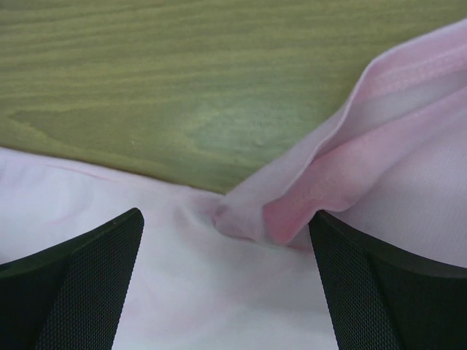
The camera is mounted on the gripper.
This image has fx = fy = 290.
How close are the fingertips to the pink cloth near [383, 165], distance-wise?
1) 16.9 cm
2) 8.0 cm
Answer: 2
